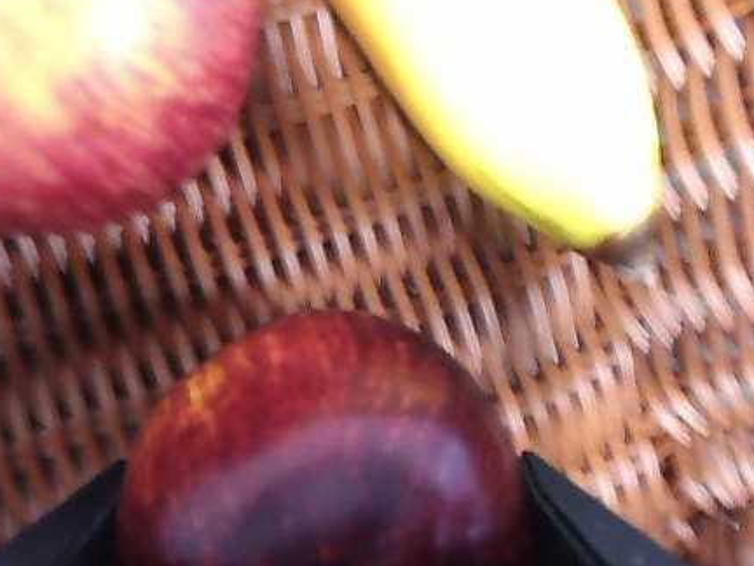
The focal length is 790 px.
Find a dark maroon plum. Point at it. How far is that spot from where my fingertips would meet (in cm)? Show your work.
Where the fingertips would meet: pixel (335, 479), depth ≈ 12.3 cm
Dark maroon plum: pixel (325, 549), depth ≈ 9.3 cm
Forward = object depth − fingertip depth = 9.3 − 12.3 = -3.0 cm
Right of the fingertips ≈ -0.1 cm
Down from the fingertips ≈ 0.1 cm
Distance = √(forward² + right² + down²) = √((-3.0)² + (-0.1)² + 0.1²) = 3.0 cm
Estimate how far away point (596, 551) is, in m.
0.091
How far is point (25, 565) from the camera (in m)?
0.090
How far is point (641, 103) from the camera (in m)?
0.122
